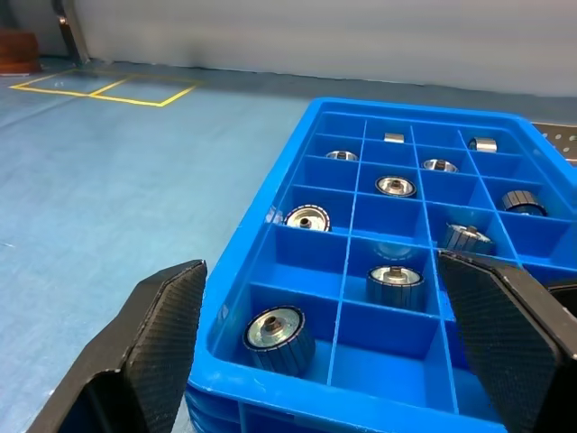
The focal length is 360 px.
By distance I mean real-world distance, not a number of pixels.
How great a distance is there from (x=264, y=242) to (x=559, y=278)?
17.8cm

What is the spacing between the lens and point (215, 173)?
375 mm

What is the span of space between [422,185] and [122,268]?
254 millimetres

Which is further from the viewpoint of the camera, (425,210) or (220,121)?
(220,121)

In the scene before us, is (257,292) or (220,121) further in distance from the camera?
(220,121)

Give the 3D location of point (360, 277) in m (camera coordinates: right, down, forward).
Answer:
(0.049, 0.040, 0.243)

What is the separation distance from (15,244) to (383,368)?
0.29 meters

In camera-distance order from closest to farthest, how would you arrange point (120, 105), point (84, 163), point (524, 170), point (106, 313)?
point (106, 313)
point (524, 170)
point (84, 163)
point (120, 105)

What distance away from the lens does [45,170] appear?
38.5cm

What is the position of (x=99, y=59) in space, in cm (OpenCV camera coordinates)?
(-43.7, -37.0, 81.1)

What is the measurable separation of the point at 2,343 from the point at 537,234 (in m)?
0.36

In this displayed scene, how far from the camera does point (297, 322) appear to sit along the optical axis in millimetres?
176

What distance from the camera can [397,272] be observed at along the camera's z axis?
0.21m

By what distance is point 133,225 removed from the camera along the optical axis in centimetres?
30.0

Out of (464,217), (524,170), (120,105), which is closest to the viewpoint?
(464,217)

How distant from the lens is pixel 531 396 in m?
0.07

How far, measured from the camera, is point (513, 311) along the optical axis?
70 millimetres

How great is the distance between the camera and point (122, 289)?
0.24m

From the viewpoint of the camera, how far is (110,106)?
1.828 ft

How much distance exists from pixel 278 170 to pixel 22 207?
0.812 ft

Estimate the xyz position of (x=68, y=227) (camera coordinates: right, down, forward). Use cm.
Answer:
(-18.6, 0.7, 29.8)

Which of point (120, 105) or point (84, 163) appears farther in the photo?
point (120, 105)

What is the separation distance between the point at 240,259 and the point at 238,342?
0.04m
